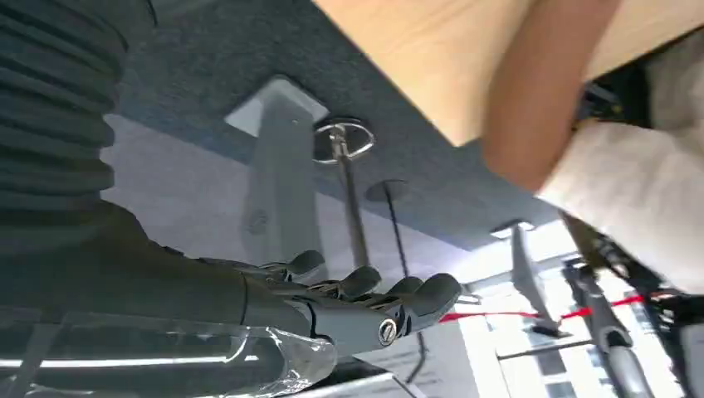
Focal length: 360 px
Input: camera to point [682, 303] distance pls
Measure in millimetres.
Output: 1389 mm.
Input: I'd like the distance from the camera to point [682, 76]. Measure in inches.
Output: 19.8 in.
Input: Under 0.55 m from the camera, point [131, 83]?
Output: No.
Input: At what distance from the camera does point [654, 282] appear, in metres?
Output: 1.460 m.
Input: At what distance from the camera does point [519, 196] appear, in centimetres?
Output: 287.8 cm.
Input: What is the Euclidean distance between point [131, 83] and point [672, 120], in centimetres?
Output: 144.1 cm.
